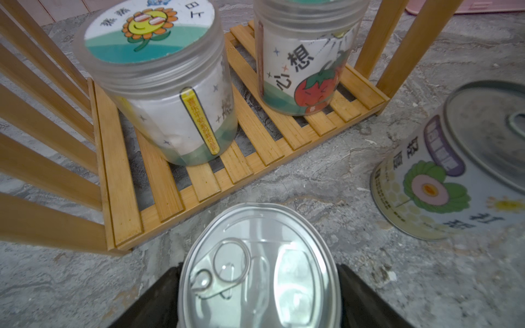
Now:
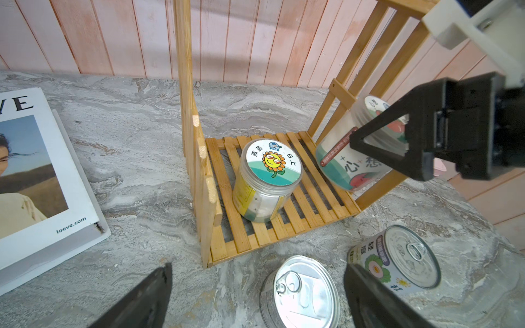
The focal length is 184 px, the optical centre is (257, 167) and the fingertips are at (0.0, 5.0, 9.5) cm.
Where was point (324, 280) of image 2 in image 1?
[304, 240]
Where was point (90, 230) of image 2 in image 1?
out of view
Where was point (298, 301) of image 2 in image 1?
[239, 301]
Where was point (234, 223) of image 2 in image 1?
[155, 177]
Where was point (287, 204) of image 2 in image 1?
[248, 122]
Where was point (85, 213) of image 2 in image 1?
out of view
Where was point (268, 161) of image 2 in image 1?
[136, 26]
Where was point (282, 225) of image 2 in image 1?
[239, 160]
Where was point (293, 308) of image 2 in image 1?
[227, 320]
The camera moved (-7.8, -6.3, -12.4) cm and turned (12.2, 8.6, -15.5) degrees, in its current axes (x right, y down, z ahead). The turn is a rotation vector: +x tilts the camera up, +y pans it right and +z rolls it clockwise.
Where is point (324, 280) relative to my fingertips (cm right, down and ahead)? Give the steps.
Same point in image 1: (304, 240)
Lens distortion: small
Corrected for the turn = (304, 240) rotated by (-12.2, -8.6, 15.5) degrees = (251, 296)
Parallax in x = 251 − 324 = -73 px
Pixels from centre = 251 − 257 = -6 px
Depth = (focal length × move right − pixels from centre × move ahead) ÷ parallax = (184 × (-7.8) − (-6) × (-12.4)) ÷ (-73) = (-1435.2 − 74.4) ÷ (-73) = -1509.6 ÷ (-73) = 20.7 cm
Right of the camera ≈ 7.5 cm
Down from the camera ≈ 11.9 cm
From the fingertips = (right, down, depth) − fingertips = (7.5, 11.9, 20.7) − (0.0, 5.0, 9.5) = (7.5, 6.9, 11.2) cm
Between the fingers? no
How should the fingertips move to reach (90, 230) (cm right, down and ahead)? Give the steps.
Same point in image 1: out of view, so can't triangulate
Depth ≈ 21.0 cm
Right of the camera ≈ -19.1 cm
Down from the camera ≈ 6.7 cm
From the fingertips = (right, down, depth) − fingertips = (-19.1, 6.7, 21.0) − (0.0, 5.0, 9.5) = (-19.1, 1.7, 11.5) cm
Between the fingers? no
